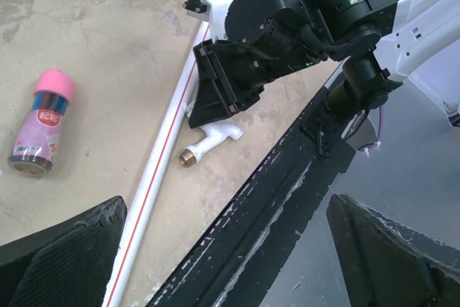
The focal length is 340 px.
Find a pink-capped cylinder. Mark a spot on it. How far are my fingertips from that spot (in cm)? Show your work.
Where the fingertips would meet: pixel (233, 202), depth ≈ 14.8 cm
Pink-capped cylinder: pixel (37, 139), depth ≈ 36.8 cm
Ahead = object depth - fingertip depth = 36.8 - 14.8 = 22.0 cm
Right of the fingertips ≈ -22.5 cm
Down from the fingertips ≈ -3.1 cm
Total distance = √(ahead² + right² + down²) = √(22.0² + (-22.5)² + (-3.1)²) = 31.6 cm
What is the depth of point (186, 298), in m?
0.41
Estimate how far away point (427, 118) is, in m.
0.77
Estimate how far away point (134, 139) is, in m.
0.46
